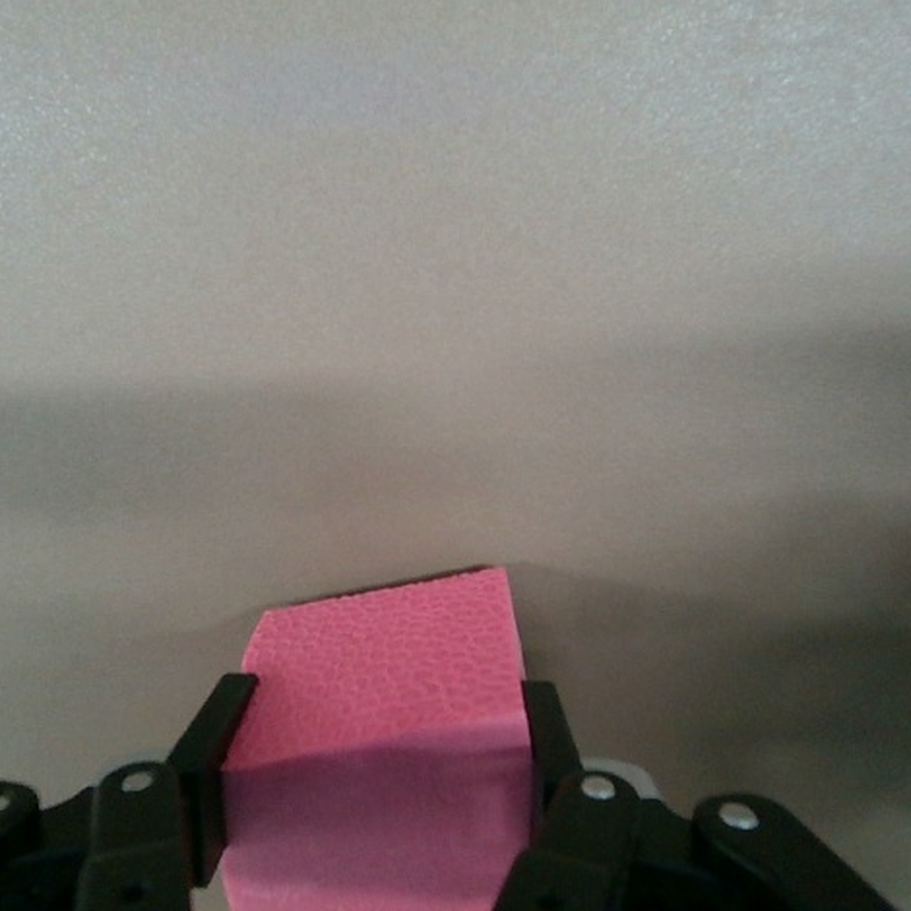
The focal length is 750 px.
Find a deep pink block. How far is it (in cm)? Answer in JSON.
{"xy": [378, 764], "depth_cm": 12.6}
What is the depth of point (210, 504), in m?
0.180
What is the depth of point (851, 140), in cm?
15.6
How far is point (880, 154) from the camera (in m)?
0.156
